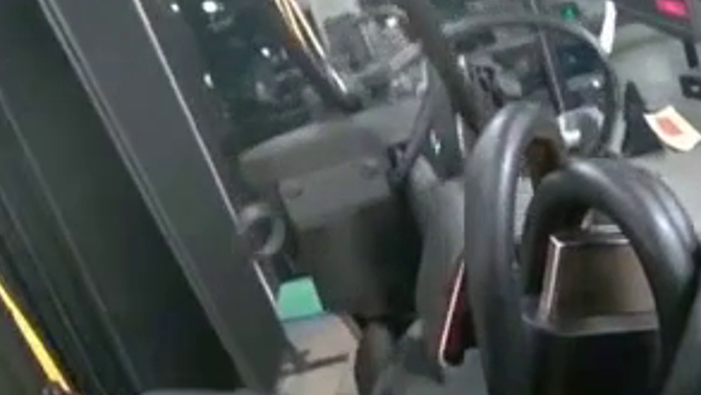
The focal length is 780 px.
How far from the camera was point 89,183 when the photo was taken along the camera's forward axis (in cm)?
288.5

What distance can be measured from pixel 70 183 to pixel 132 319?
1.687ft

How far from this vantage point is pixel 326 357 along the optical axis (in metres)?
3.291

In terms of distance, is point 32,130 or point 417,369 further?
point 32,130

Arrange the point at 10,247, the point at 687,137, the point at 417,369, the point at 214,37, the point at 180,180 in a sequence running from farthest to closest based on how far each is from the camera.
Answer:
1. the point at 214,37
2. the point at 180,180
3. the point at 10,247
4. the point at 687,137
5. the point at 417,369

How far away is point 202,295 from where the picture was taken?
114.04 inches

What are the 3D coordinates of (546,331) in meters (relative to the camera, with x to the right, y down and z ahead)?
(0.021, 0.014, 0.081)

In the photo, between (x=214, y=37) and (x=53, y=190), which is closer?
(x=53, y=190)

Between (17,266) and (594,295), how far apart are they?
2883mm

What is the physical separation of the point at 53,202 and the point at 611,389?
2900 millimetres

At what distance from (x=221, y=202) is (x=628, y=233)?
3.146m

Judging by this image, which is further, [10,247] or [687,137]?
[10,247]

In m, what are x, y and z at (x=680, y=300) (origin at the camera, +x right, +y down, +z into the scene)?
(0.033, 0.010, 0.072)

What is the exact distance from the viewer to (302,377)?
3194 millimetres

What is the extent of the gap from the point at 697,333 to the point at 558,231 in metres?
0.022

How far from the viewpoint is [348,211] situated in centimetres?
26.1

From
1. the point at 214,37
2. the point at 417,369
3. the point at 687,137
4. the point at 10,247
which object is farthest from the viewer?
the point at 214,37

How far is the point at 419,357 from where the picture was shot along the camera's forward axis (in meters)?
0.243

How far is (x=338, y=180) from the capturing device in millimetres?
262

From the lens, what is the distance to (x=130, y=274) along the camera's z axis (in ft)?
9.692

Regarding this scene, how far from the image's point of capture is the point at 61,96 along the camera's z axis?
284.9 cm

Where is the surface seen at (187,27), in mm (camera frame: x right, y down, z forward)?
(-630, -683, 3409)

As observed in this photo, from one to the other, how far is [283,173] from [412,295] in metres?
0.059
